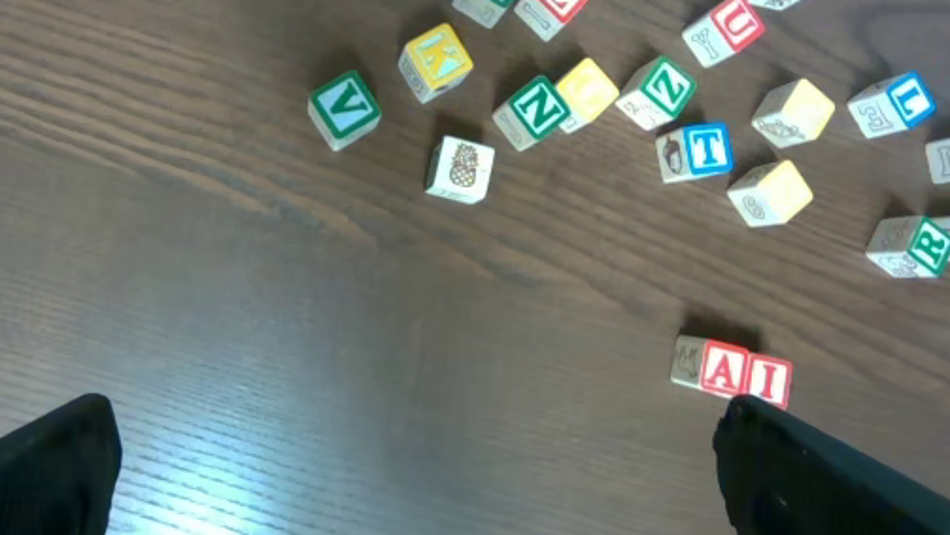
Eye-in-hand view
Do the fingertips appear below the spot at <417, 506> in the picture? No.
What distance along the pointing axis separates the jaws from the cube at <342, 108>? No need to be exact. 26 cm more.
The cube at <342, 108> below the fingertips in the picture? No.
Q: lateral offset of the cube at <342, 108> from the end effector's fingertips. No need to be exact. Around 4 cm left.
